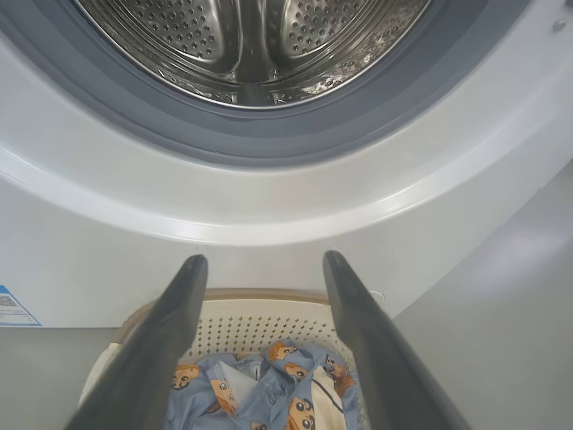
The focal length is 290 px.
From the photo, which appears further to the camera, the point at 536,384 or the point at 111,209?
the point at 536,384

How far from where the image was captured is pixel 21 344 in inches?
13.85

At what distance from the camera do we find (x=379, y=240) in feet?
0.992

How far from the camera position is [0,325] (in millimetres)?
323

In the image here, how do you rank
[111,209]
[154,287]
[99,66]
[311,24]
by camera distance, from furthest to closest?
[311,24] → [154,287] → [111,209] → [99,66]

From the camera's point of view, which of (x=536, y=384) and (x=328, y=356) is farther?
(x=536, y=384)

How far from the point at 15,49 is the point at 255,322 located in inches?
13.07

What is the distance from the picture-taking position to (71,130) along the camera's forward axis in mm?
184

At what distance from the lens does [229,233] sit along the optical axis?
27.0 cm

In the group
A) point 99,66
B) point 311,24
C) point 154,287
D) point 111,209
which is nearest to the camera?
point 99,66

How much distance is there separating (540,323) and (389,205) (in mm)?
550

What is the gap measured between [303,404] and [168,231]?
215mm

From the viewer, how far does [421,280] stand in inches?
15.29

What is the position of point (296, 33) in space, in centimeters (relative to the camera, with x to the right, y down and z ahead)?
(1.7, -28.8, 45.9)

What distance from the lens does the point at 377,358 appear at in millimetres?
67

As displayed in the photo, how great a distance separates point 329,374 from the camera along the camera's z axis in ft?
1.072

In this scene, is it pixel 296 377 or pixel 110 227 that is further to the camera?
pixel 296 377

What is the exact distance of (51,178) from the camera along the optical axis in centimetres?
20.0

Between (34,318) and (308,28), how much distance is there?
1.798 feet

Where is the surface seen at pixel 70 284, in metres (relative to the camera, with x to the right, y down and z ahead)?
(-0.216, 0.070, 0.281)

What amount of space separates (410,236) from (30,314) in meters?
0.427

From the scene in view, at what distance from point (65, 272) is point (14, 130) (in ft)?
0.479

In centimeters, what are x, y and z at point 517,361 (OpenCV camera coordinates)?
(39.5, 24.9, 50.6)
